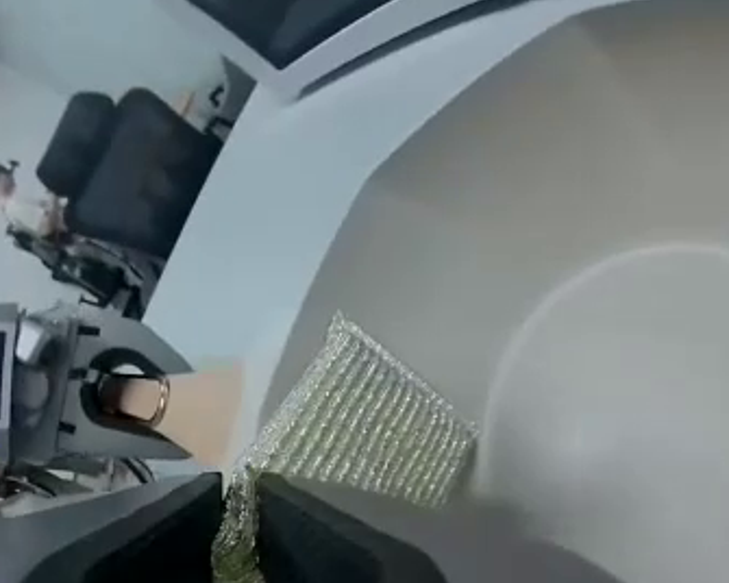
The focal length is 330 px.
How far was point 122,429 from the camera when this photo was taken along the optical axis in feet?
0.56

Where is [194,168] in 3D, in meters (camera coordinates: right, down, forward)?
(-0.545, -0.434, 0.985)

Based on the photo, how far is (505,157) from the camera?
0.15m

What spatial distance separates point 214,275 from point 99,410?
0.28m

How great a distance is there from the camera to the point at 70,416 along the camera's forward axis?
0.15 meters

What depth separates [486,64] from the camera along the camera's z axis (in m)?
0.27

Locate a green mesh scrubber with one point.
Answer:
[362,416]

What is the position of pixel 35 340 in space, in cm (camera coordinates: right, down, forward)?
(-18.1, 2.7, 12.3)

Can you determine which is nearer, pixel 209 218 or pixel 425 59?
pixel 425 59

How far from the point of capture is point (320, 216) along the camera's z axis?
1.086ft

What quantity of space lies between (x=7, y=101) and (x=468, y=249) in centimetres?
343.0

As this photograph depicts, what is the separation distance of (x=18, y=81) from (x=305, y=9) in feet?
10.39

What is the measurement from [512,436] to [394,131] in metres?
0.27

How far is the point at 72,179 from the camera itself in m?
0.75

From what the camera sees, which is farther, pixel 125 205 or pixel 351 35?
pixel 125 205

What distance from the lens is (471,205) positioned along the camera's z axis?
0.16 m

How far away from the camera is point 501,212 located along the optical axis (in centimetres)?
16.6

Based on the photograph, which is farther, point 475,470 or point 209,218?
point 209,218
